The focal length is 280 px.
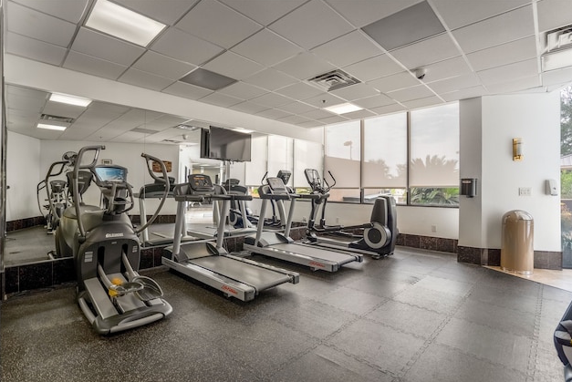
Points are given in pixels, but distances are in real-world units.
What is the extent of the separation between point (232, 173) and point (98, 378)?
186 inches

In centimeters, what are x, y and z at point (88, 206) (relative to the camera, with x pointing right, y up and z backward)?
(-246, -19, -352)

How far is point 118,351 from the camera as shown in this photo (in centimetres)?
222

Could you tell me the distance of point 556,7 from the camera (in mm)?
2730

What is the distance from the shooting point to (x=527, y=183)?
4.88 meters

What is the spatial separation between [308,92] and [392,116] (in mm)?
2761

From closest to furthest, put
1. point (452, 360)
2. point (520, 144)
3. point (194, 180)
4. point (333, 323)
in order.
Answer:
point (452, 360), point (333, 323), point (194, 180), point (520, 144)

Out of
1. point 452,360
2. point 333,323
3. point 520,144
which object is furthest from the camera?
point 520,144

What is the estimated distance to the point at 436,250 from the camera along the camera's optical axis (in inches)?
236

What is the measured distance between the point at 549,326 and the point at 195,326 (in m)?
3.41

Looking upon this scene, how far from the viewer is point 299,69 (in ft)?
13.8

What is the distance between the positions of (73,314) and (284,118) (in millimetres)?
5613

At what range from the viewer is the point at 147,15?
2.92m

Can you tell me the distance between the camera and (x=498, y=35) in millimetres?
3210

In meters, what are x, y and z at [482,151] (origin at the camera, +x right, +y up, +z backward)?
(3.54, 0.71, -5.10)

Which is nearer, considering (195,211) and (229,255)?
(229,255)

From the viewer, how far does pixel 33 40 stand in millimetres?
3302

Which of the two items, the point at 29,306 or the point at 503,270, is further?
the point at 503,270

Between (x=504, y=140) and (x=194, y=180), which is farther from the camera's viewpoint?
(x=504, y=140)

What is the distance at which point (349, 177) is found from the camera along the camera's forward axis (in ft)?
25.3

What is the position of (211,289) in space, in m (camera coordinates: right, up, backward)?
(-0.96, -1.26, -3.61)

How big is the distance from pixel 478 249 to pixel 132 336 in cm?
548

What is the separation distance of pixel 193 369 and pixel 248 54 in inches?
140
